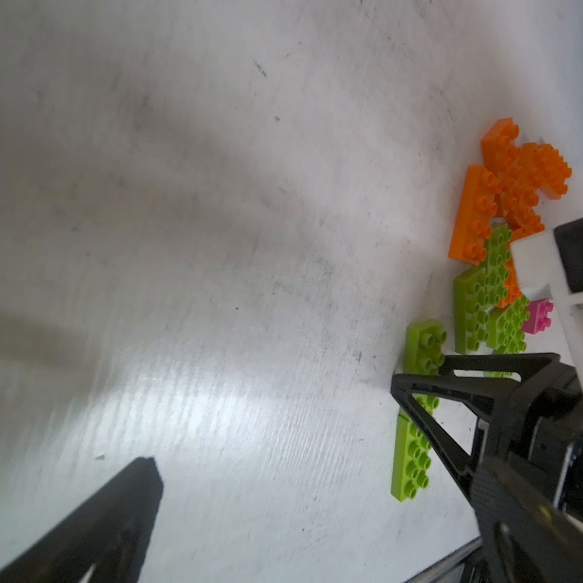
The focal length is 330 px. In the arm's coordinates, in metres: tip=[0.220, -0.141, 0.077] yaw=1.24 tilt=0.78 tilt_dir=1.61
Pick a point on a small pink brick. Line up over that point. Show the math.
Small pink brick: at (539, 316)
Where the gripper would land: (217, 390)
Gap right in the image ~ 0.328 m
Gap up in the image ~ -0.027 m (as if seen from straight overhead; perspective puts the point's pixel above the landing spot)
Image right, in the arm's axes = (cos(yaw), sin(yaw)) = (cos(1.24), sin(1.24)) = (0.325, 0.946)
Image up, in the arm's axes = (-sin(yaw), cos(yaw)) = (-0.946, 0.325)
Move = gap right * image right + gap up * image up = 0.328 * (0.325, 0.946) + (-0.027) * (-0.946, 0.325) = (0.132, 0.302) m
Target = tip + move = (0.220, -0.141) + (0.132, 0.302) = (0.352, 0.161) m
Length of the move = sqrt(0.132**2 + 0.302**2) = 0.330 m
Lined up before the move (within 0.02 m)? 0.330 >= 0.02, so no
